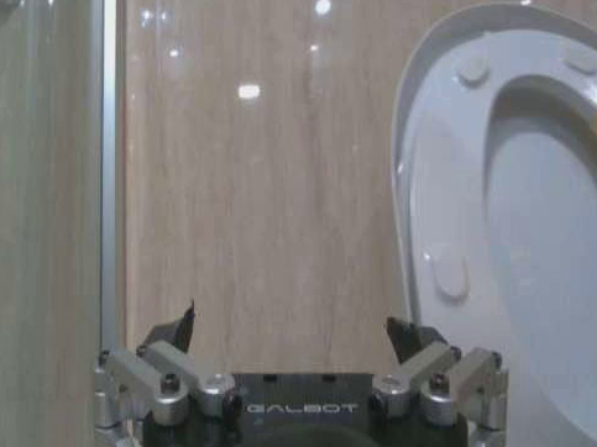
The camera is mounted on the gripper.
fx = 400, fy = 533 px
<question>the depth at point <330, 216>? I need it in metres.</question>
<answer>Somewhere near 0.753 metres.</answer>
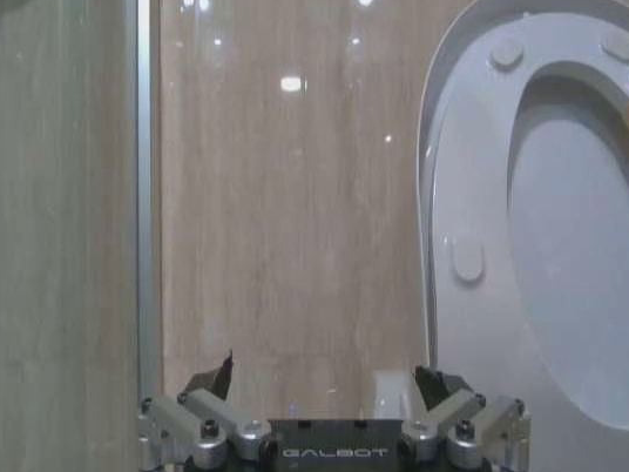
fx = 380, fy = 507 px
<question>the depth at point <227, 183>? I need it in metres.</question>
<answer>Somewhere near 0.719 metres.</answer>
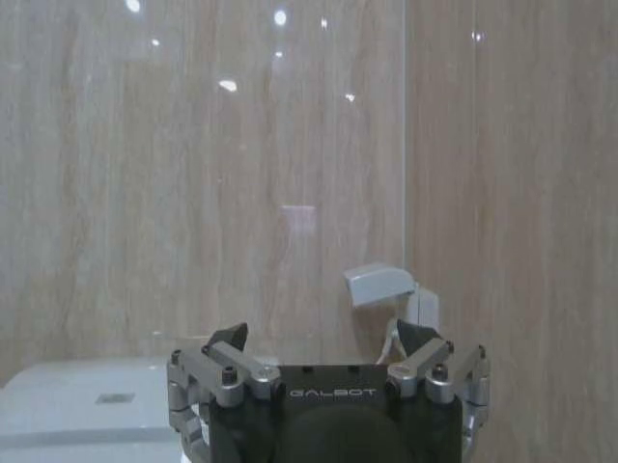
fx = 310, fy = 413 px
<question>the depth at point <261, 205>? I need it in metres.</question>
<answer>Somewhere near 0.641 metres.</answer>
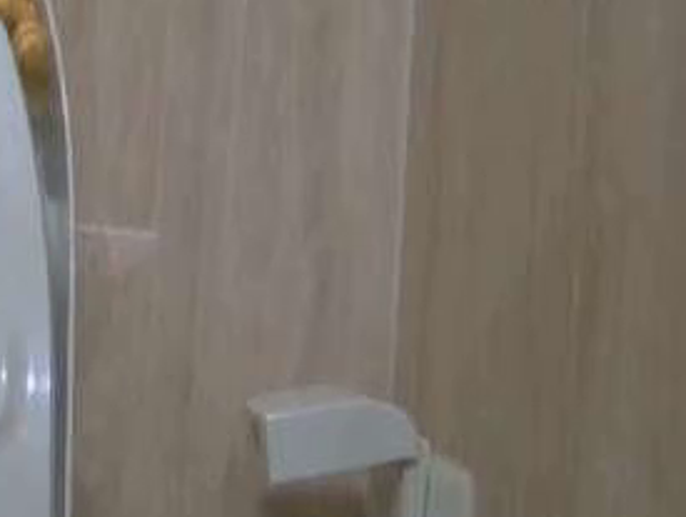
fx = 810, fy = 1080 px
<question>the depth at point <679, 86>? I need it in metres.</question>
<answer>Somewhere near 0.479 metres.</answer>
